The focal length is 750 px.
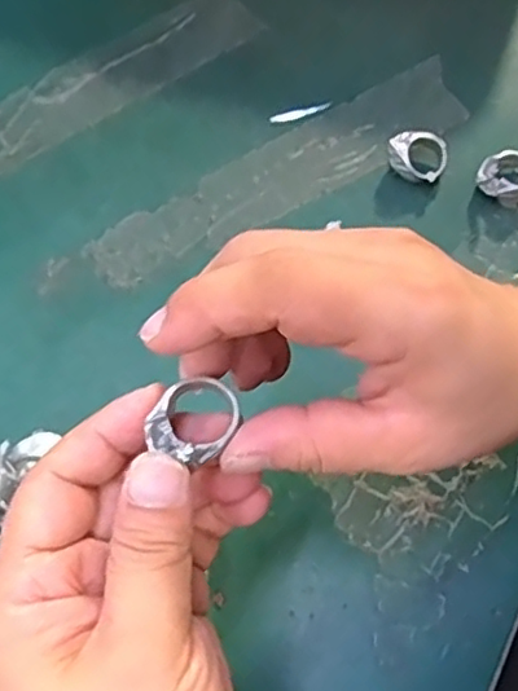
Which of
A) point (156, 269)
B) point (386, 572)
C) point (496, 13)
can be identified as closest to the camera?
point (386, 572)

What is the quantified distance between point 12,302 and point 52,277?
2.1 centimetres

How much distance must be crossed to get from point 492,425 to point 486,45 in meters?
0.26

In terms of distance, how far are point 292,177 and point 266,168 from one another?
0.046 ft

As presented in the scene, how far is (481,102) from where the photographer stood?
0.38 m

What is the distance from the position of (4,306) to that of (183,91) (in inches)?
5.64

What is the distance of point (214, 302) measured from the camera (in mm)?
186

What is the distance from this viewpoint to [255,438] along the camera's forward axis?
0.21 meters

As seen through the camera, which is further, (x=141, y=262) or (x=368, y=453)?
(x=141, y=262)

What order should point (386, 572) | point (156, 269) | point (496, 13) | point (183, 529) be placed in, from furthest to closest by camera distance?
1. point (496, 13)
2. point (156, 269)
3. point (386, 572)
4. point (183, 529)

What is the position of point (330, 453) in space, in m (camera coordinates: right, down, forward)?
(0.021, 0.031, 0.211)

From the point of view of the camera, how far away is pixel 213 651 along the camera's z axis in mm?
200

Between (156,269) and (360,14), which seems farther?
(360,14)

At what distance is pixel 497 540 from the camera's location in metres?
0.29

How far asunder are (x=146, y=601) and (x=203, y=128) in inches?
10.34

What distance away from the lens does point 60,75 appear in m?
0.41

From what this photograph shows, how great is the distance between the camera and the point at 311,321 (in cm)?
18.3

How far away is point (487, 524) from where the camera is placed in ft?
0.98

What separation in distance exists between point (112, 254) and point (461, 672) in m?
0.24

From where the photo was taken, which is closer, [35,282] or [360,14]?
[35,282]

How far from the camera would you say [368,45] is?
39.7cm

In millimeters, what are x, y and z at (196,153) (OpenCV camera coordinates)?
(-31, -97, 382)

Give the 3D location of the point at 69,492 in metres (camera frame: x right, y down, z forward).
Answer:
(-0.052, 0.041, 0.213)
